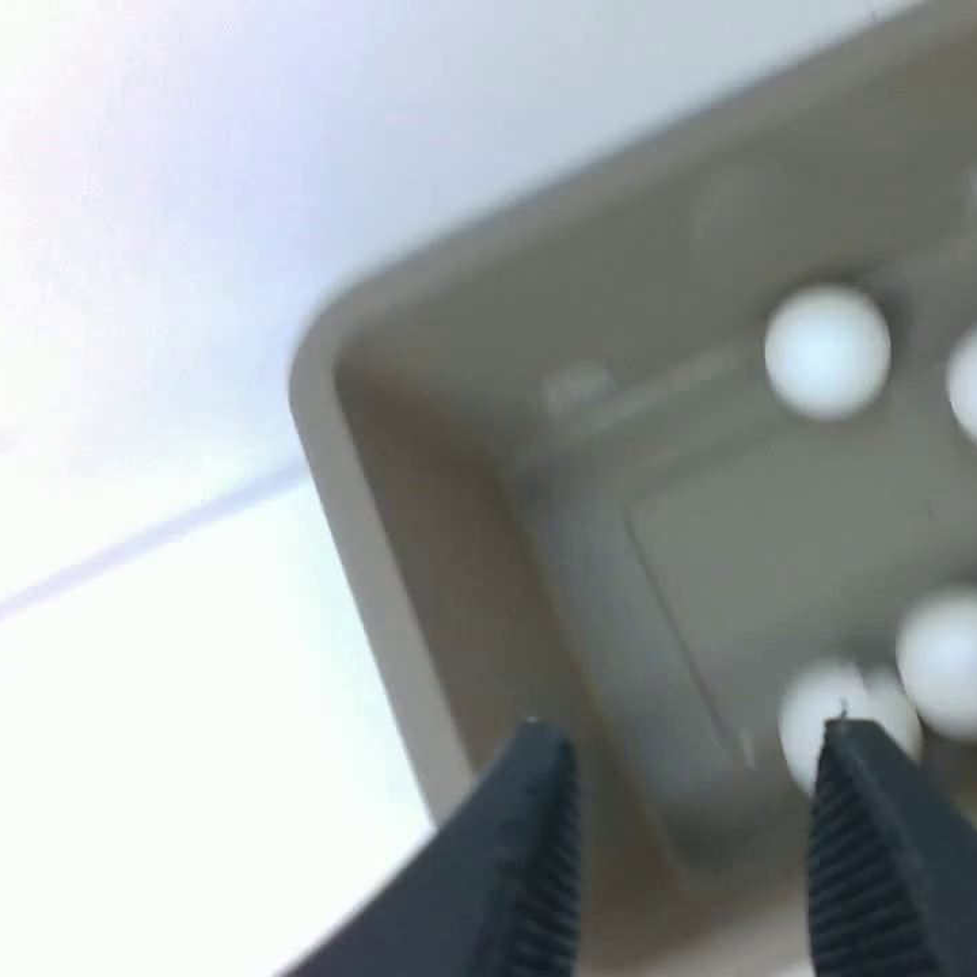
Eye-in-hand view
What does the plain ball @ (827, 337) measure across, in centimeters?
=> 4.0 cm
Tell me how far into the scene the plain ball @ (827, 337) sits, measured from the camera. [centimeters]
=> 39.0 cm
